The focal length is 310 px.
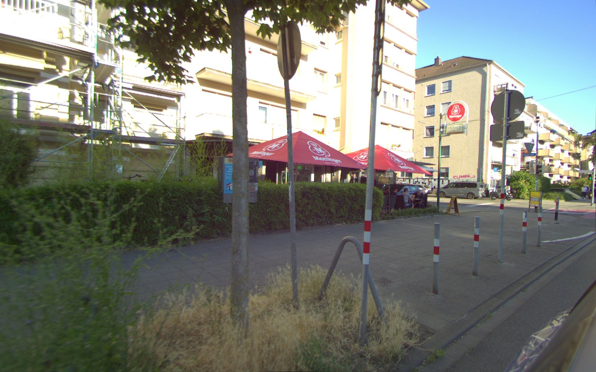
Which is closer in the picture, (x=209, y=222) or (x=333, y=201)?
(x=209, y=222)

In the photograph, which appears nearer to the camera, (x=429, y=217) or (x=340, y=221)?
(x=340, y=221)

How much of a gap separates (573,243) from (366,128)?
1291 cm

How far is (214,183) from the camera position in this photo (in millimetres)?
7124

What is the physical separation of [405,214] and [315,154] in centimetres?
460

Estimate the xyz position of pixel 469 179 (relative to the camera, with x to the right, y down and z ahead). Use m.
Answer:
(19.78, -0.31, 34.70)

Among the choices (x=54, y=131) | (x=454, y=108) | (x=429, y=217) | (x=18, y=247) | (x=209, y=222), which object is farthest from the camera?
(x=454, y=108)

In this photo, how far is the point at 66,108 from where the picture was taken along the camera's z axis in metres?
10.6

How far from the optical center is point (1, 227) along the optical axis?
460cm

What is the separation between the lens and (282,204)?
7938mm

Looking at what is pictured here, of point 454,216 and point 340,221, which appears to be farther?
point 454,216

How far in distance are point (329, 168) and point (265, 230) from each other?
1263 centimetres

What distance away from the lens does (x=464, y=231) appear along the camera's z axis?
9.20 meters

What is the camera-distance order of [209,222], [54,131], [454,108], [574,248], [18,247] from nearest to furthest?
1. [18,247]
2. [209,222]
3. [574,248]
4. [54,131]
5. [454,108]

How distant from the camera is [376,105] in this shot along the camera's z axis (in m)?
2.83

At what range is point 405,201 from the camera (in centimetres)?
1348

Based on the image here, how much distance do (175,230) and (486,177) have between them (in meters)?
39.6

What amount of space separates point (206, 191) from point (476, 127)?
39.9 meters

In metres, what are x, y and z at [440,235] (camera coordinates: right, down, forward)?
(3.97, 1.38, 8.35)

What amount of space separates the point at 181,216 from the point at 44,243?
2.23 m

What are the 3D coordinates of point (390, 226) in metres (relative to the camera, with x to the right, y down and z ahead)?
(2.97, 1.32, 9.49)

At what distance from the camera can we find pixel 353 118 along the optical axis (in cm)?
1886

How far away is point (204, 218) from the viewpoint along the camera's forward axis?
6.49m
